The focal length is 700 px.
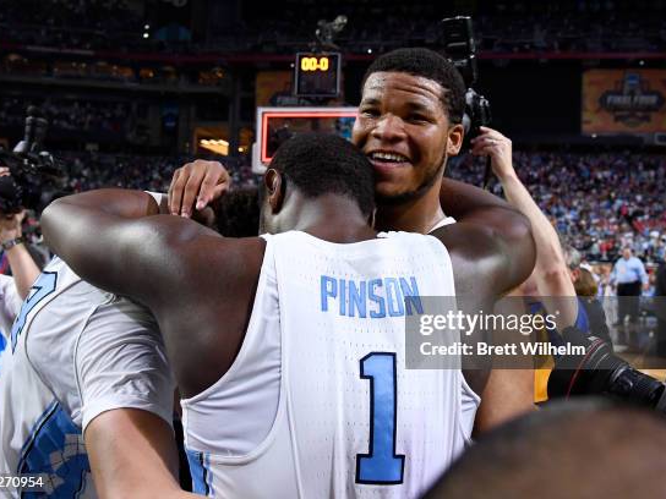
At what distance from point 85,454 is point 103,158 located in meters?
32.3

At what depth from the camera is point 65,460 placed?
1758mm

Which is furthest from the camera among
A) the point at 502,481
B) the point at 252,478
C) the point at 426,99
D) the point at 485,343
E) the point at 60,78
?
the point at 60,78

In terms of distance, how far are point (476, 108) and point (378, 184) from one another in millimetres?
568

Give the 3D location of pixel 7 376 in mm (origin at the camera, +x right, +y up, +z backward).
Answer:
(-839, -327, -1804)

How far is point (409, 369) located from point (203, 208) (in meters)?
0.70

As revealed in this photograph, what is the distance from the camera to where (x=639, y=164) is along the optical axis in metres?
26.9

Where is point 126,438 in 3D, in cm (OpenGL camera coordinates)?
(-42, -39, -142)

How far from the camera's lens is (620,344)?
211 inches

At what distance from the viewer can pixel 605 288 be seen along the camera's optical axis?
1261cm

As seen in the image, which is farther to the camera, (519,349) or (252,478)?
(519,349)

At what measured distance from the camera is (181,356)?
1.36 metres

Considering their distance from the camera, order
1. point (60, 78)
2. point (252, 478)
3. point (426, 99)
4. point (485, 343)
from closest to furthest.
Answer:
1. point (252, 478)
2. point (485, 343)
3. point (426, 99)
4. point (60, 78)

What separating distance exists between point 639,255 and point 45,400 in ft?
61.2

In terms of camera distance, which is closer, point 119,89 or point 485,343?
point 485,343

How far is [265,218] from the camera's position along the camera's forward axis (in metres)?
1.68

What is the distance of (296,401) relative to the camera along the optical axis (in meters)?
1.34

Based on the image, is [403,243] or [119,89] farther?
[119,89]

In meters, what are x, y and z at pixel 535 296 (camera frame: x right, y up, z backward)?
(0.72, -0.17, -2.48)

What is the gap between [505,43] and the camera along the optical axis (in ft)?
97.7

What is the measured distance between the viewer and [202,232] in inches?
56.6

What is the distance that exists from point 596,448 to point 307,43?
3156cm

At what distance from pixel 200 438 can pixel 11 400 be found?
0.68 metres
